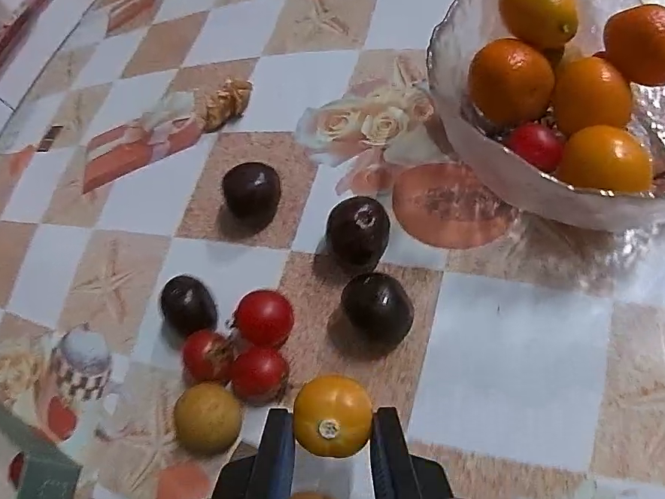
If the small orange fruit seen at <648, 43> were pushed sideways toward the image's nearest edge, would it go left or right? right
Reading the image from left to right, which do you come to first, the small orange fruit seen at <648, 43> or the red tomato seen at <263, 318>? the red tomato
